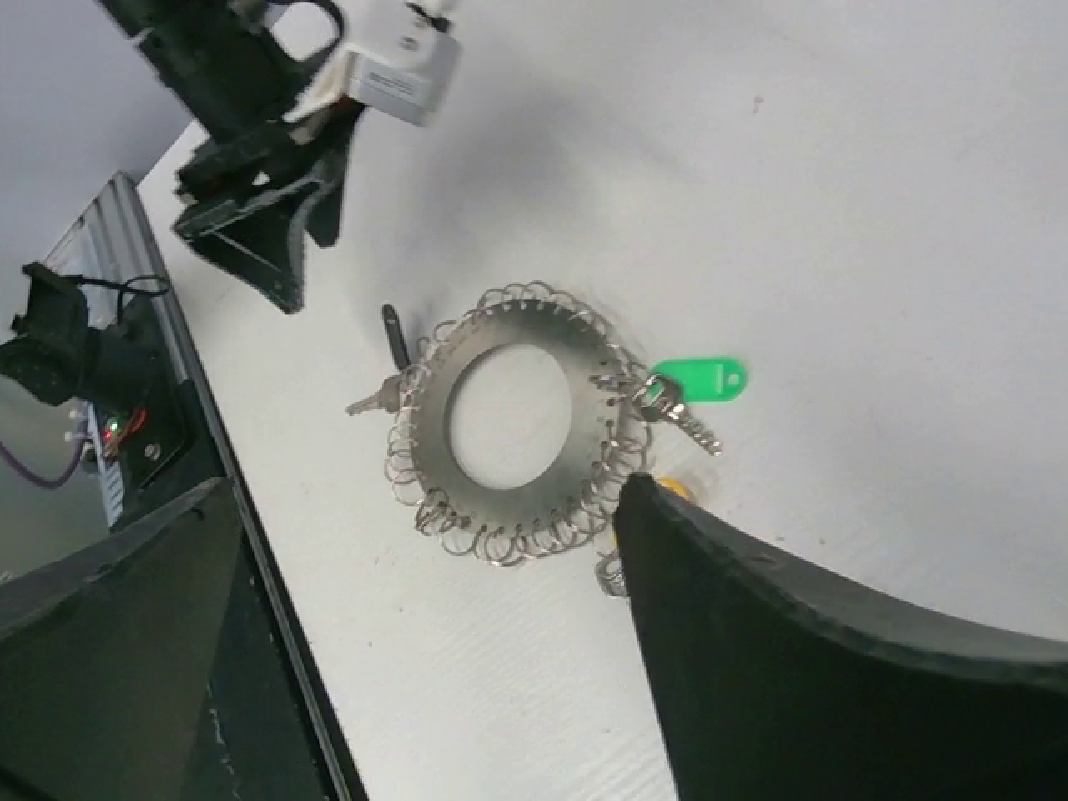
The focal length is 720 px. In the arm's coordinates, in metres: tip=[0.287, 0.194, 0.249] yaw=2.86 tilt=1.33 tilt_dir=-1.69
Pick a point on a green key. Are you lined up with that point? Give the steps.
Green key: pixel (710, 376)
Going straight down, the gripper lands at: (717, 609)
Gap right in the picture ≈ 0.015 m
Gap up in the picture ≈ 0.111 m
Picture right, in the arm's axes = (cos(yaw), sin(yaw)) = (cos(2.86), sin(2.86)) = (-0.961, 0.278)
Picture up, in the arm's axes = (-sin(yaw), cos(yaw)) = (-0.278, -0.961)
Move = gap right × picture right + gap up × picture up = 0.015 × (-0.961, 0.278) + 0.111 × (-0.278, -0.961) = (-0.045, -0.103) m
Target = tip + move = (0.287, 0.194) + (-0.045, -0.103) = (0.242, 0.091) m
Distance to move = √((-0.045)² + (-0.103)²) = 0.112 m
Lined up (within 0.02 m)? 0.112 ≥ 0.02, so no
